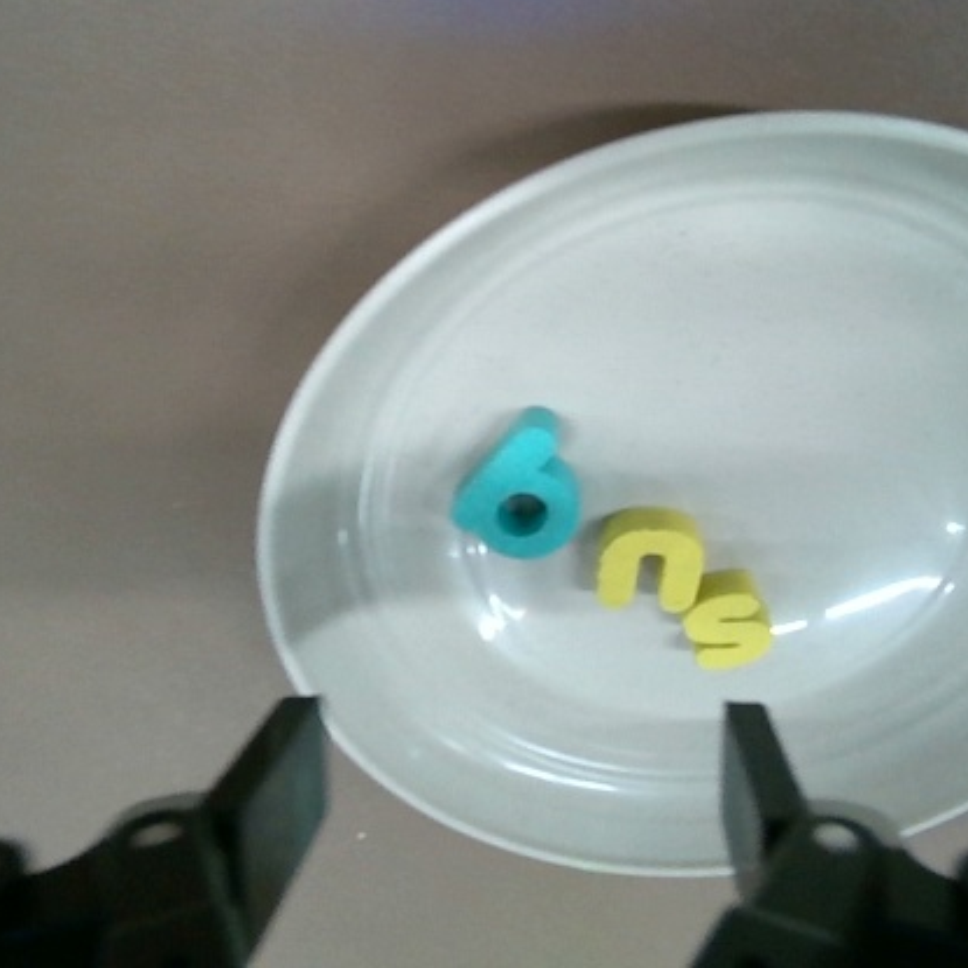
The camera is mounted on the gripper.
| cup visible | No |
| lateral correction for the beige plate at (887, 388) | right |
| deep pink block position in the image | Deep pink block not visible |
